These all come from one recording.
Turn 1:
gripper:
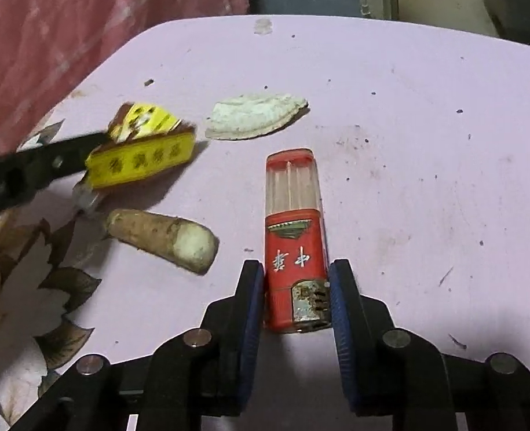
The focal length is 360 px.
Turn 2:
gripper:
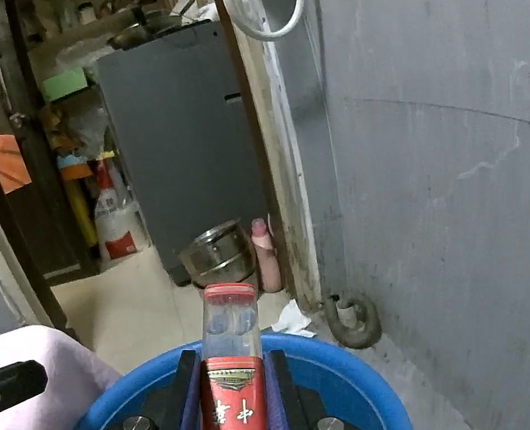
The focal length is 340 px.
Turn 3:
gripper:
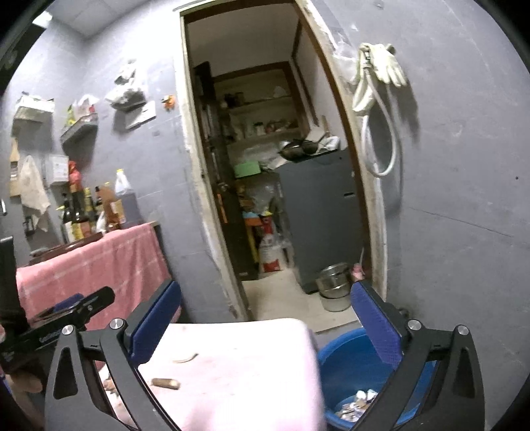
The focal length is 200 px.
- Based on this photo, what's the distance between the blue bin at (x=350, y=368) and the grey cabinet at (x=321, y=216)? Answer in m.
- The blue bin at (x=350, y=368) and the grey cabinet at (x=321, y=216) are 0.915 m apart.
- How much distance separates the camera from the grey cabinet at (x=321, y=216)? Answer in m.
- Relative to the camera, the grey cabinet at (x=321, y=216) sits at a depth of 1.188 m.
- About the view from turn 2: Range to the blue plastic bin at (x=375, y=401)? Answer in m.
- Looking through the camera, the blue plastic bin at (x=375, y=401) is about 0.219 m away.
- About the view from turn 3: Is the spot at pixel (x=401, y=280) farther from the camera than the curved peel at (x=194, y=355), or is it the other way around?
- Of the spot at pixel (x=401, y=280) and the curved peel at (x=194, y=355), the more remote from the camera is the spot at pixel (x=401, y=280).
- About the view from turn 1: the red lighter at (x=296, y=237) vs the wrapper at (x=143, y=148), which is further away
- Of the two, the red lighter at (x=296, y=237) and the wrapper at (x=143, y=148), the farther is the wrapper.
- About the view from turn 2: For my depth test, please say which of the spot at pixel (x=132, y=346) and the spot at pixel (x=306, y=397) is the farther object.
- Measured from the camera, the farther of the spot at pixel (x=132, y=346) and the spot at pixel (x=306, y=397) is the spot at pixel (x=132, y=346).
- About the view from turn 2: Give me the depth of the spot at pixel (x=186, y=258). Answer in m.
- The image puts the spot at pixel (x=186, y=258) at a depth of 0.986 m.
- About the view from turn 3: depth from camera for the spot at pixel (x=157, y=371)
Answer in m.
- Seen from the camera, the spot at pixel (x=157, y=371) lies at a depth of 0.283 m.
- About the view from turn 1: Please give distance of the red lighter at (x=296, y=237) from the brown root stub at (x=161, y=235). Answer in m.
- The actual distance between the red lighter at (x=296, y=237) and the brown root stub at (x=161, y=235) is close to 0.057 m.
